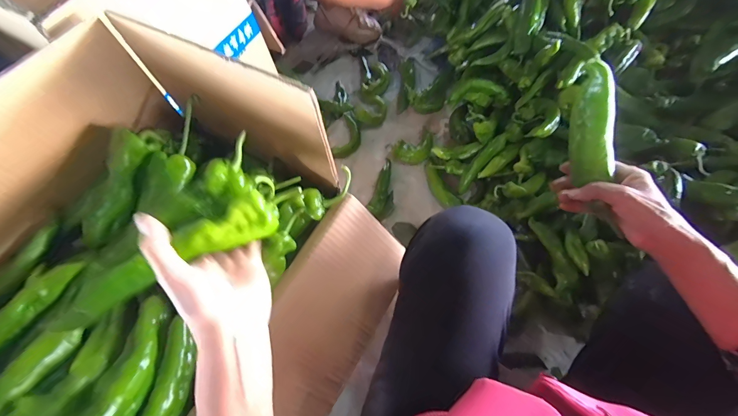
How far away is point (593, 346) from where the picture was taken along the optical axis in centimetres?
44.9

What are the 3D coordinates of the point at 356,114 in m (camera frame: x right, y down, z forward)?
(-0.036, -0.275, 0.976)

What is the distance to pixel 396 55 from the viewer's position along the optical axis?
1103 mm

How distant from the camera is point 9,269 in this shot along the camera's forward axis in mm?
428

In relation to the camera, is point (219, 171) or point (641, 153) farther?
point (641, 153)

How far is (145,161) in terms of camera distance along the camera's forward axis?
1.480 feet

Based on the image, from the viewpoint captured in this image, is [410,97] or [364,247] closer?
[364,247]

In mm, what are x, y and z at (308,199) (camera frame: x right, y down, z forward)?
(-82, -12, 449)

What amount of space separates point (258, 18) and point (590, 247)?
812 millimetres

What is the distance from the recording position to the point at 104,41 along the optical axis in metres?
0.430

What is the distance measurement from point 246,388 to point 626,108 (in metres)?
0.877

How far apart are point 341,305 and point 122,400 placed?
24.3cm

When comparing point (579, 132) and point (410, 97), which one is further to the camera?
point (410, 97)

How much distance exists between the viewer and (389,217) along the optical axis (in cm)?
84.2

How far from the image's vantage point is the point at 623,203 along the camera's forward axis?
0.386 meters

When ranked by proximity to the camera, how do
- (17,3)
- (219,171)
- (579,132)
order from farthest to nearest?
(17,3), (579,132), (219,171)

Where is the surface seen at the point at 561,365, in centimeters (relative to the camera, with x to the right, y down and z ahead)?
(39.2, 32.0, 67.8)

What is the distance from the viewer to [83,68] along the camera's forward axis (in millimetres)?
428

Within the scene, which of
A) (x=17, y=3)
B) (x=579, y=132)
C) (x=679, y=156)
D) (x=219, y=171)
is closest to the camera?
(x=219, y=171)

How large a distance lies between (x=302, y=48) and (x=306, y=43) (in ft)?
0.081

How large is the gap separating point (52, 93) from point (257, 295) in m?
0.385

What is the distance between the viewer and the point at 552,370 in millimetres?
674

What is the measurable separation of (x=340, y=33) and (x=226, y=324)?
1.092 metres
